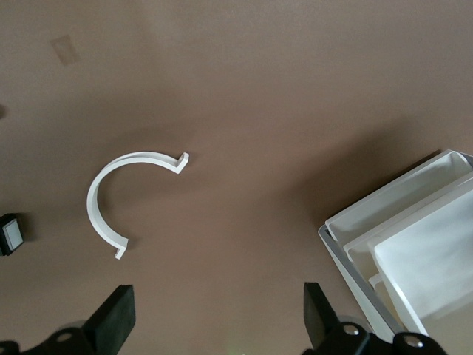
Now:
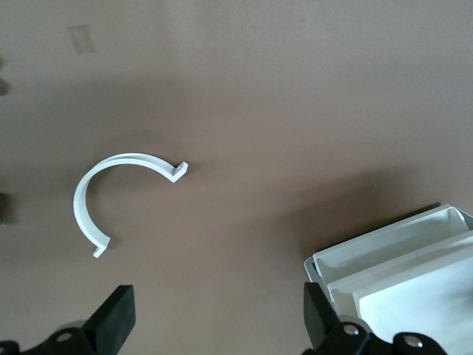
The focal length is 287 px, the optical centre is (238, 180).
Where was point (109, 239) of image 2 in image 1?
[127, 240]
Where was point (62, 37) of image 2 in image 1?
[46, 51]
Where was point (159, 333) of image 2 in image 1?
[191, 323]
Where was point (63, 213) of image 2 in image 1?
[80, 222]
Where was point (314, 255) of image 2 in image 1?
[326, 222]
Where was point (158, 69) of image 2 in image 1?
[143, 66]
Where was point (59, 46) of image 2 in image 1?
[45, 61]
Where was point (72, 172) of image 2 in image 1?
[80, 181]
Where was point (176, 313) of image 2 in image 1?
[203, 300]
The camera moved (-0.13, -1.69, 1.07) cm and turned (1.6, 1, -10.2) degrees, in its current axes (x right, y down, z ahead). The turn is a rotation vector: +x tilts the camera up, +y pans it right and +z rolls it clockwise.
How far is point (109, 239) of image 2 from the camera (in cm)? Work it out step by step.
Same point in image 1: (127, 240)
Lens distortion: small
Corrected for the turn = (127, 240) rotated by (-1.6, -1, 10.2) degrees = (111, 227)
Shift in y = 227 − 239 = -12 px
Pixels from centre = 227 − 180 = 47 px
Depth = (focal length × move down − pixels from centre × move ahead) ÷ shift = (287 × (-1.69) − 47 × 1.07) ÷ (-12) = (-485.03 − 50.29) ÷ (-12) = -535.32 ÷ (-12) = 44.6 cm
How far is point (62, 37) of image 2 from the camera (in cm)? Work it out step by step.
Same point in image 1: (46, 51)
Lens distortion: small
Corrected for the turn = (46, 51) rotated by (-1.6, -1, 10.2) degrees = (67, 27)
Shift in y = 27 − 37 = -10 px
Pixels from centre = 27 − 180 = -153 px
Depth = (focal length × move down − pixels from centre × move ahead) ÷ shift = (287 × (-1.69) − (-153) × 1.07) ÷ (-10) = (-485.03 − (-163.71)) ÷ (-10) = -321.32 ÷ (-10) = 32.1 cm
